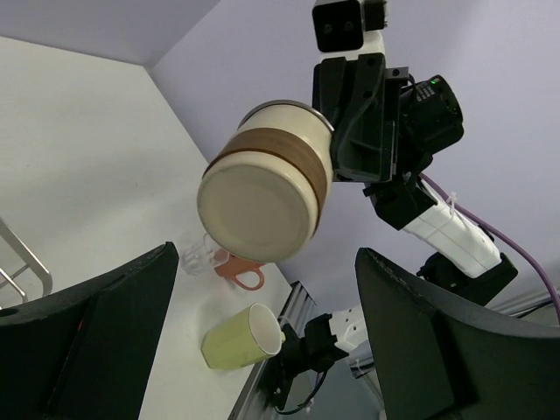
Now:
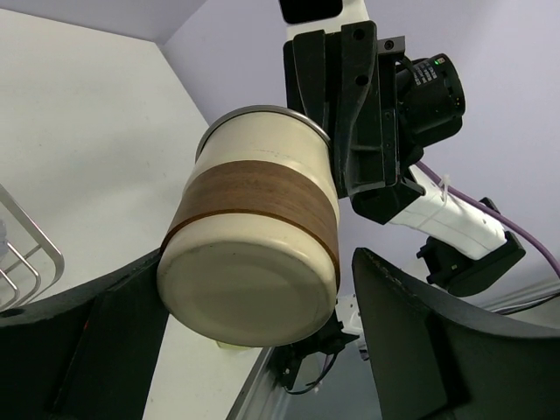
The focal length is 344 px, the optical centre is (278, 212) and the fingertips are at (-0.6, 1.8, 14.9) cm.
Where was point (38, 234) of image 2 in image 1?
[26, 254]
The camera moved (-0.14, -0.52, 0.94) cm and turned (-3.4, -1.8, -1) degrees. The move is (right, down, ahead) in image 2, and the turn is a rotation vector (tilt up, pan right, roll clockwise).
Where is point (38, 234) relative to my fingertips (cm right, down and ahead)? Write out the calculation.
Match in image 1: (26, 254)
Lens distortion: small
With the camera's turn undone = (26, 254) rotated by (3.4, 1.8, 1) degrees = (43, 229)
Parallax in x = 43 − 38 = 5 px, too small to triangulate
Depth ≈ 30.0 cm
Right of the camera ≈ -21.2 cm
Down from the camera ≈ 2.0 cm
Offset = (right, down, depth) − fingertips = (-21.2, 2.0, 30.0) − (-0.6, 1.8, 14.9) = (-20.6, 0.2, 15.1) cm
Between the fingers? no
